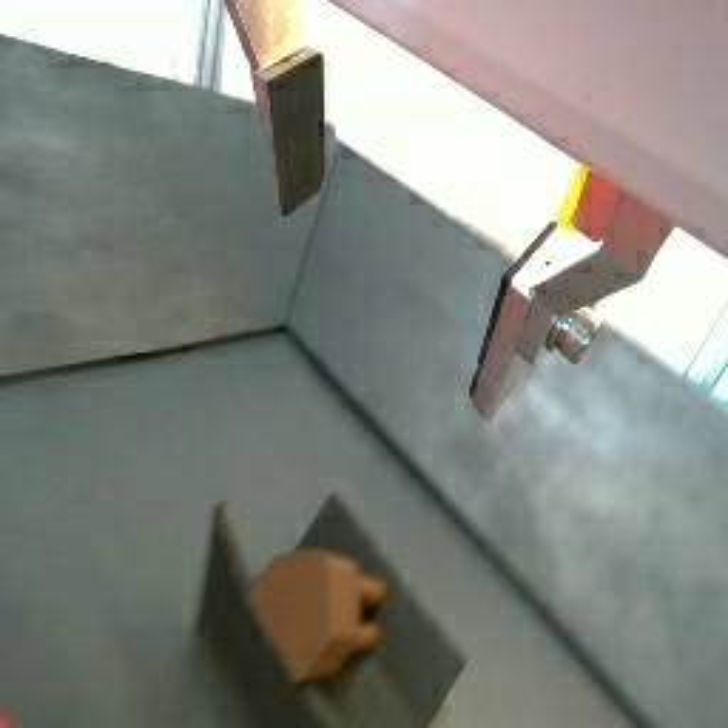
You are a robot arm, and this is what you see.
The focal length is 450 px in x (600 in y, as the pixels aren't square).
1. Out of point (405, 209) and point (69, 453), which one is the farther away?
Point (405, 209) is farther.
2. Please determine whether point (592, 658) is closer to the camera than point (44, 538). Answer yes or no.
No.
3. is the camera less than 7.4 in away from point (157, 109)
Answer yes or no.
No.
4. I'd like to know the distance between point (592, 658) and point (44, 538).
Straight line: 15.1 in.
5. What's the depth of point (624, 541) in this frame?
Depth: 14.0 in.
